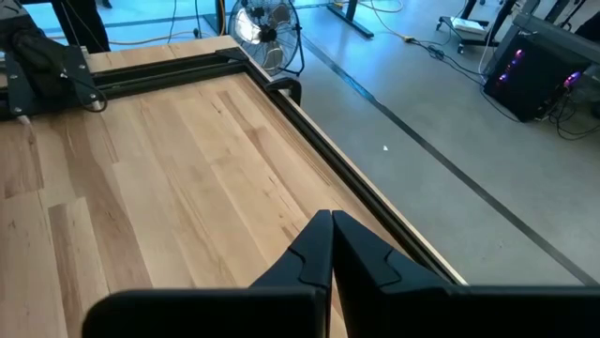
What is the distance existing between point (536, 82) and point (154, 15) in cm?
325.2

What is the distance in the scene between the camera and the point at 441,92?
100.72 inches

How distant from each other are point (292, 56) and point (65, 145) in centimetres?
199.5

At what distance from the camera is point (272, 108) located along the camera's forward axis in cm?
63.4

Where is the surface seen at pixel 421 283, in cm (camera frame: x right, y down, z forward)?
(2.2, 2.2, 5.8)

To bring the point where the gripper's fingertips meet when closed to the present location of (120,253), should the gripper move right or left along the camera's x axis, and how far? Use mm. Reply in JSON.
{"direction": "left", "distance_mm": 247}

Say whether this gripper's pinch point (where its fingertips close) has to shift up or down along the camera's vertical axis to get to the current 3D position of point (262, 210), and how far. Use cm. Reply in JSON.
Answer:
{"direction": "down", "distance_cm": 4.4}

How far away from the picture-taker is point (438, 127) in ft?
7.268

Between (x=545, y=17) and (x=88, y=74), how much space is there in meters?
3.612

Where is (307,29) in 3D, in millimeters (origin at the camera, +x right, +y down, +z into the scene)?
(28, -1415, 3058)

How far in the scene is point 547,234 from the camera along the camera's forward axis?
1.665 meters

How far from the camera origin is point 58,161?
0.469 metres

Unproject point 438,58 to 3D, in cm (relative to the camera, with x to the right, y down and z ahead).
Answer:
(132.2, -110.3, 300.1)

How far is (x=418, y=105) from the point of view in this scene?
2.377m

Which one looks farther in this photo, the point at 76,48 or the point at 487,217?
the point at 487,217

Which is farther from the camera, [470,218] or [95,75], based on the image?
[470,218]

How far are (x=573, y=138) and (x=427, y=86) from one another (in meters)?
1.175

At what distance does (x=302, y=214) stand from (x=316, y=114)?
1703 mm

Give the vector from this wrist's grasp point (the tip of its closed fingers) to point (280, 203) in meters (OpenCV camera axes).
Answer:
(-0.049, 0.034, 0.366)

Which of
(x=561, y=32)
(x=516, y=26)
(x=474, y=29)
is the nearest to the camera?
(x=561, y=32)

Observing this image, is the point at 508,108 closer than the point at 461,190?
No

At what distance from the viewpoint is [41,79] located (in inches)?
19.94

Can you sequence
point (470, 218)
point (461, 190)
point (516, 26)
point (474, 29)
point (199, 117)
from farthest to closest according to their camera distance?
point (474, 29) > point (516, 26) > point (461, 190) > point (470, 218) > point (199, 117)

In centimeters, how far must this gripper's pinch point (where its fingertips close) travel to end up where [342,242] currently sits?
2.7

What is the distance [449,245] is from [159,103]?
147.2 centimetres

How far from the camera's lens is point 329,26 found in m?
3.163

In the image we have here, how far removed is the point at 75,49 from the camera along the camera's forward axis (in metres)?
0.616
